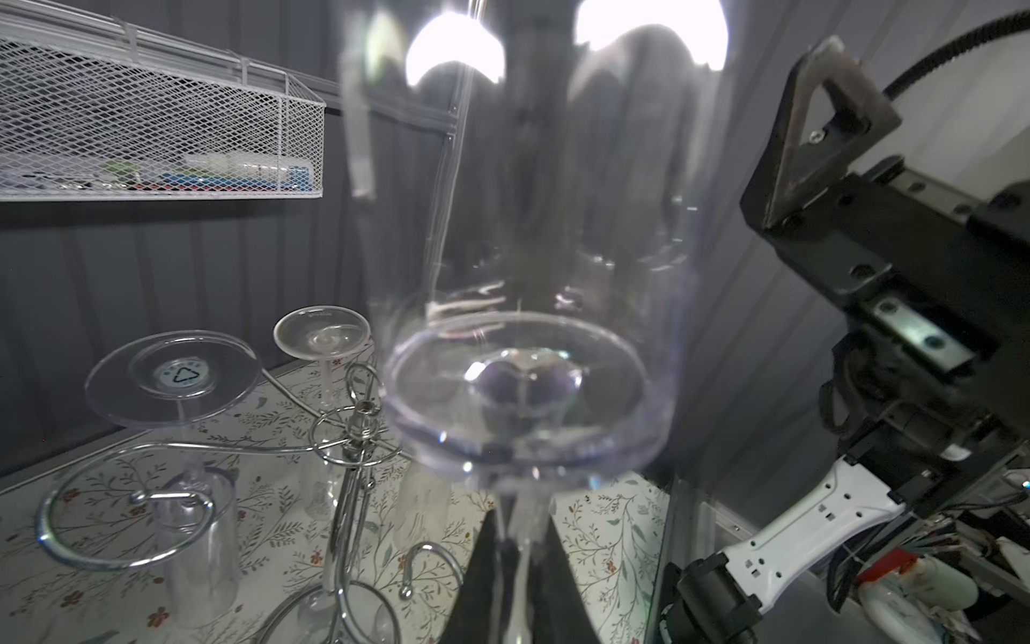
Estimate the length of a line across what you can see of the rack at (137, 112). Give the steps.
Actual span ≈ 17.0 cm
Edge pixels: (162, 34), (162, 199)
Apparent span = 199 - 34 = 165 px
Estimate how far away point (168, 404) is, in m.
0.180
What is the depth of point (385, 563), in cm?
47.0
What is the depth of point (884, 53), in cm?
47.2
